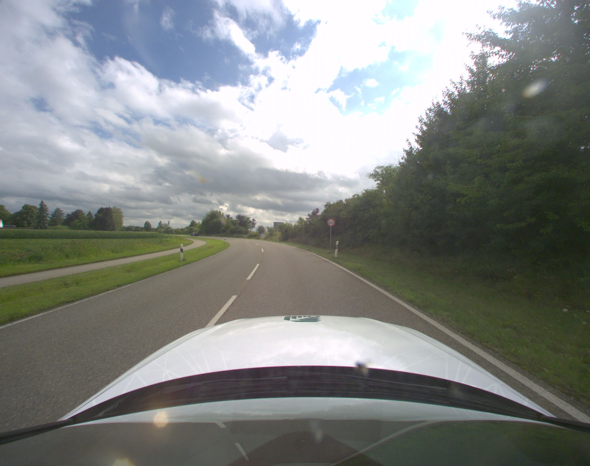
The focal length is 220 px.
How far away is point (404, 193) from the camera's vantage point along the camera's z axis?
1016 cm

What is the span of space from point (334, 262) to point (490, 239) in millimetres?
6089

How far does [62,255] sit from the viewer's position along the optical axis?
1347cm

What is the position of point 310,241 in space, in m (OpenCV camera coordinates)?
(1.56, 1.31, 30.58)

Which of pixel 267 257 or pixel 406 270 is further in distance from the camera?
pixel 267 257

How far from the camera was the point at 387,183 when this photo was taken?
1623 centimetres

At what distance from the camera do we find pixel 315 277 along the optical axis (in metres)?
7.52

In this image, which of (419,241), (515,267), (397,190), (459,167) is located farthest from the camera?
(397,190)

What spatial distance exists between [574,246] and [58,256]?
23134 millimetres

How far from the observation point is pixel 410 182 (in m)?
9.72

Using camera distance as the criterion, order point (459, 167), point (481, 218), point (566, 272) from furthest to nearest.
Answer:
1. point (481, 218)
2. point (459, 167)
3. point (566, 272)

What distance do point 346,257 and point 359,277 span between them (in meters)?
6.43

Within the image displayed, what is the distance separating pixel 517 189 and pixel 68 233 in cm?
9134

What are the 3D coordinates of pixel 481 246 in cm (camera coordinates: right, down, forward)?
(742, 61, 900)

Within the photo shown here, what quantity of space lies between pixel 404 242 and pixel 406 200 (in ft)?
12.5

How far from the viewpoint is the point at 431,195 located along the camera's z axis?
900 cm

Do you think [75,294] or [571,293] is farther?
[75,294]

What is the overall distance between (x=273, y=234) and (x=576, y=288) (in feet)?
168

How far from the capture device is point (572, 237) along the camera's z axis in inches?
248

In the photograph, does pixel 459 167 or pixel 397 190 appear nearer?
pixel 459 167

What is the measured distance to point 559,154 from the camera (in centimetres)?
642

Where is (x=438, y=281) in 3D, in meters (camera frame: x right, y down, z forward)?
(4.83, 1.68, 7.63)

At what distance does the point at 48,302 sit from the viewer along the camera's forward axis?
513 cm
